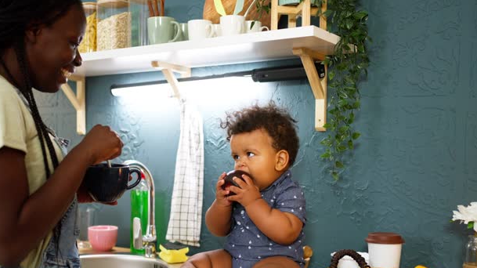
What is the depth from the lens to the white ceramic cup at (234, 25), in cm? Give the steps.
Opposite edges: (219, 25), (245, 25)
True span parallel to the image plane ≈ 7.0 cm
Span in pixels = 245 - 219 = 26 px
Focal length ≈ 570 px
Distance from the camera = focal length * true span / span in pixels = 570 * 7.0 / 26 = 153.5 cm
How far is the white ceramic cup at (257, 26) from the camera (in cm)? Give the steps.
Opposite edges: (245, 30), (269, 29)
True span parallel to the image plane ≈ 6.8 cm
Span in pixels = sqrt((269 - 245)^2 + (30 - 29)^2) = 24 px
Distance from the camera = focal length * true span / span in pixels = 570 * 6.8 / 24 = 161.5 cm
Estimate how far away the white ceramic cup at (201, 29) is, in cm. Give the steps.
Opposite edges: (187, 29), (212, 29)
True span parallel to the image plane ≈ 7.3 cm
Span in pixels = 212 - 187 = 25 px
Distance from the camera = focal length * true span / span in pixels = 570 * 7.3 / 25 = 166.4 cm
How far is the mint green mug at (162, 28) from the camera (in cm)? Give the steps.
Opposite edges: (147, 30), (182, 30)
True span parallel to the image plane ≈ 10.9 cm
Span in pixels = 182 - 147 = 35 px
Distance from the camera = focal length * true span / span in pixels = 570 * 10.9 / 35 = 177.5 cm
